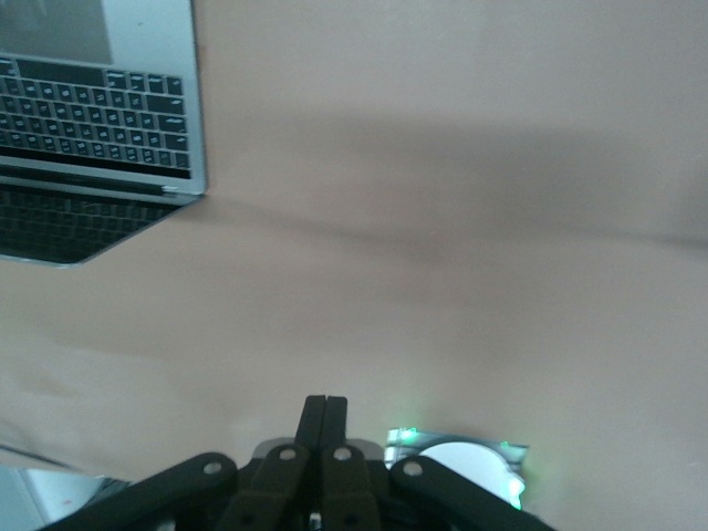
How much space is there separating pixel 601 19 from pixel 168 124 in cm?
41.3

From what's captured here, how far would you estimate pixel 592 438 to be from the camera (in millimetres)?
589

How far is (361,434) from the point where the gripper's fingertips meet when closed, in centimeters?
50.9

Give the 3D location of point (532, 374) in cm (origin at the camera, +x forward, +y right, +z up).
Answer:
(54.8, 22.6, -13.8)

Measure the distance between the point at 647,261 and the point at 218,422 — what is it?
61.7cm

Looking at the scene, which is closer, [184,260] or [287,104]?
[287,104]

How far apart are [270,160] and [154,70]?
13.8 centimetres

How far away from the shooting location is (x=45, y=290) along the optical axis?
22.57 inches

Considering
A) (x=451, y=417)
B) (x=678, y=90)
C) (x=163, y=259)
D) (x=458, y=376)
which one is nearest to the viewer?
(x=678, y=90)

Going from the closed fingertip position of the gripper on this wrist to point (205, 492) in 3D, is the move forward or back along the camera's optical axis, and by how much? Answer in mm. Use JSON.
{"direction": "back", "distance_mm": 62}

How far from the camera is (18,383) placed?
67.4 centimetres

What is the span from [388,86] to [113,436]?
27.64 inches

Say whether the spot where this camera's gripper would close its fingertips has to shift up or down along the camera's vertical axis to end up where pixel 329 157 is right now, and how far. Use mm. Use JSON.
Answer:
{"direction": "up", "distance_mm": 173}

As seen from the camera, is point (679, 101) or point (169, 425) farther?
point (169, 425)

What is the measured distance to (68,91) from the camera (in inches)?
17.00

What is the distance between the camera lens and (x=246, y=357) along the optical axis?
58.8 centimetres

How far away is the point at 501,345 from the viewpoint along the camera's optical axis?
1.747 ft

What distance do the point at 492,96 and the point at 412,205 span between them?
13.0cm

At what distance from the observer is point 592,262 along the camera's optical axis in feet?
1.53

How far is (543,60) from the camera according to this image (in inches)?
14.91

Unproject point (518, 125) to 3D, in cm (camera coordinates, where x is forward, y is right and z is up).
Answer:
(40.8, 15.4, 13.6)

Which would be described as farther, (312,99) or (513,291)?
(513,291)

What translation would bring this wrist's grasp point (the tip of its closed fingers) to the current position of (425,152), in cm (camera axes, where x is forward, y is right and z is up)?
(26.6, 8.0, 17.5)

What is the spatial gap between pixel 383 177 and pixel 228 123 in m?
0.17

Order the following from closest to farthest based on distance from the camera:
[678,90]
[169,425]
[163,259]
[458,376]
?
[678,90] → [163,259] → [458,376] → [169,425]

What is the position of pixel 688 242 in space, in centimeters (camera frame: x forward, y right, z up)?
(44.4, 34.8, 2.6)

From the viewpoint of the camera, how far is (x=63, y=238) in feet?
1.10
